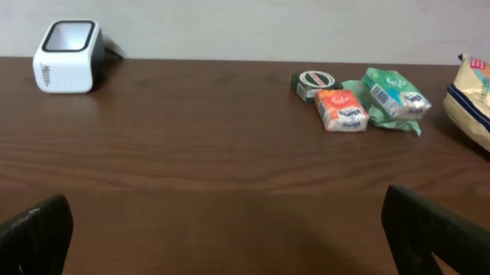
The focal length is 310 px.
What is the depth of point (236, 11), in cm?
57.7
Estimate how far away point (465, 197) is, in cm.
32.1
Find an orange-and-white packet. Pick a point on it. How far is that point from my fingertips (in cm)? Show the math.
Where the fingertips would meet: at (218, 218), depth: about 9.5 cm
Orange-and-white packet: at (345, 117), depth: about 40.7 cm
Ahead = object depth - fingertip depth = 40.7 - 9.5 = 31.2 cm
Right of the fingertips: about 16.8 cm
Down from the fingertips: about -2.0 cm
Distance = sqrt(ahead^2 + right^2 + down^2) = sqrt(31.2^2 + 16.8^2 + (-2.0)^2) = 35.5 cm
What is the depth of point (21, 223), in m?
0.075
